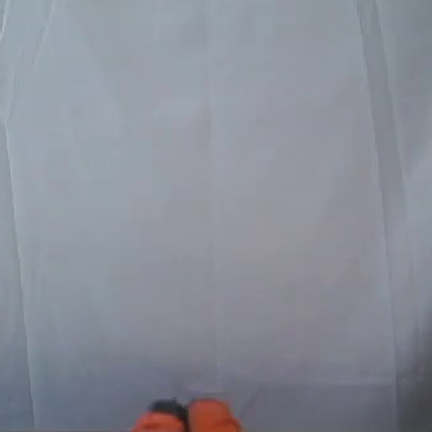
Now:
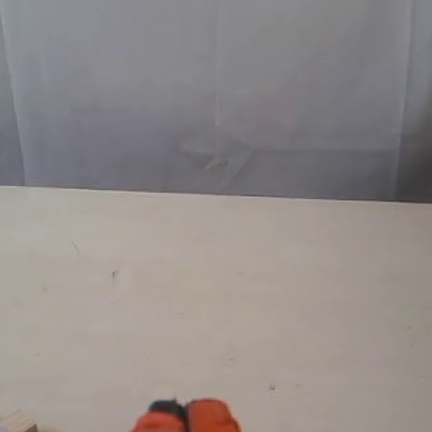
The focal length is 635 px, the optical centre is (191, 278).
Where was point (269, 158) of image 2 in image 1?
[271, 395]
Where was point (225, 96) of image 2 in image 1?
[225, 340]
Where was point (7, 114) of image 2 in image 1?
[20, 364]
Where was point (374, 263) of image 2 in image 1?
out of view
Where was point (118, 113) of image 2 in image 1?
[125, 358]
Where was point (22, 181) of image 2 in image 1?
[31, 427]
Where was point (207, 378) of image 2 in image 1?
out of view
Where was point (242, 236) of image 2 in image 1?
out of view
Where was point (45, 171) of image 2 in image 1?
[54, 416]
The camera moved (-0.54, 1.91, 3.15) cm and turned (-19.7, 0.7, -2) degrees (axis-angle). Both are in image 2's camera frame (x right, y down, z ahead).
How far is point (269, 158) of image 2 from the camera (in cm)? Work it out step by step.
In image 1: (271, 395)
Lens distortion: small
Corrected for the turn = (271, 395) rotated by (19.7, -0.7, 2) degrees = (262, 177)
Parallax in y = 177 - 158 = 19 px
Pixels from centre = 177 - 278 = -101 px
Depth = (focal length * move down - pixels from centre * move ahead) / parallax = (635 * 1.91 - (-101) * 3.15) / 19 = (1212.85 - (-318.15)) / 19 = 1531 / 19 = 80.6 cm
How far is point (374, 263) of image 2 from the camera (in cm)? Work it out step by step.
In image 1: out of view, so can't triangulate
Depth ~ 57.9 cm
